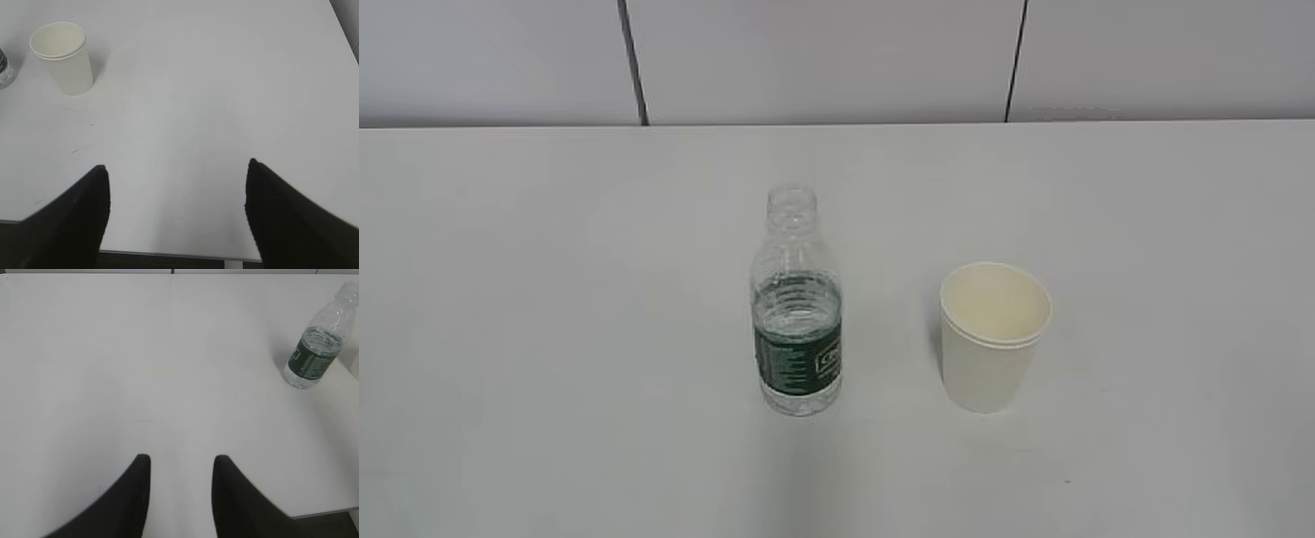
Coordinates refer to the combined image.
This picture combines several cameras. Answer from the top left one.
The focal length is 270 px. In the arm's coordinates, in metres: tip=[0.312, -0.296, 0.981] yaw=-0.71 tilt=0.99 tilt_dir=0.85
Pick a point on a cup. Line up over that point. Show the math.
Cup: at (62, 57)
Spot straight below the gripper: (170, 252)
Error right in the image ≈ -0.139 m
Error up in the image ≈ 0.218 m
Image right, in the arm's axes = (cos(yaw), sin(yaw)) = (cos(-0.71), sin(-0.71)) = (0.758, -0.652)
Image up, in the arm's axes = (-sin(yaw), cos(yaw)) = (0.652, 0.758)
Move = error right × image right + error up × image up = -0.139 × (0.758, -0.652) + 0.218 × (0.652, 0.758) = (0.037, 0.256) m
Goal = tip + move = (0.312, -0.296) + (0.037, 0.256) = (0.349, -0.040) m
Length of the move = √(0.037² + 0.256²) = 0.259 m
Lined up already (within 0.02 m)? 0.259 ≥ 0.02, so no
